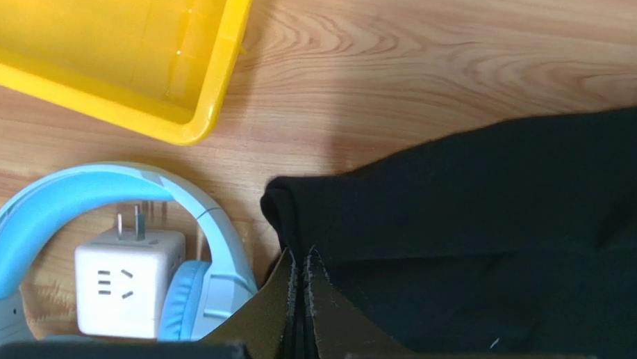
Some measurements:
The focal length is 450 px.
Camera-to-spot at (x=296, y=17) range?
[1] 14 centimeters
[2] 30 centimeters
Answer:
2
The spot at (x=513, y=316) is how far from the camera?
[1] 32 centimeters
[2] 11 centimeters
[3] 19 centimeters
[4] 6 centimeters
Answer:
1
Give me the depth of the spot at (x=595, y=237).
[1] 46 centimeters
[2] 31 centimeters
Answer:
2
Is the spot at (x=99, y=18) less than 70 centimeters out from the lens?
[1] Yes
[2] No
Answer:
1
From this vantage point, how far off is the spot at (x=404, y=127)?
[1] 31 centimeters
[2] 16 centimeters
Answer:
1
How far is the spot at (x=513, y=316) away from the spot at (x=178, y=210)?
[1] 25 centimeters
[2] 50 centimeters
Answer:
1
